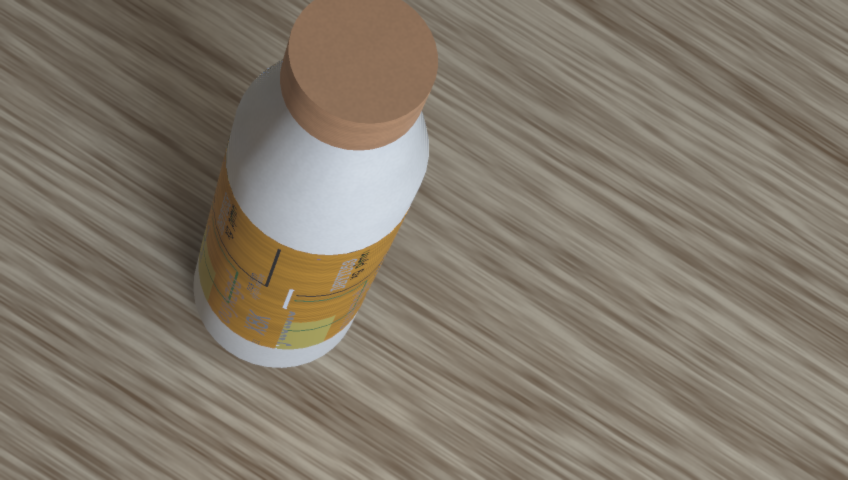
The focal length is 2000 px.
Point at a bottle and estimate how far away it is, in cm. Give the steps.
Position in the image: (316, 181)
Endpoints: (225, 154), (410, 204)
Span in pixels = sqrt((410 - 225)^2 + (204 - 154)^2) = 192 px
Actual span ≈ 4.2 cm
Depth = focal length * actual span / span in pixels = 2000 * 4.2 / 192 = 43.8 cm
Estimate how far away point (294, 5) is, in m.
0.549
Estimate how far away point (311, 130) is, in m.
0.398
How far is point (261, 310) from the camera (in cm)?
47.4
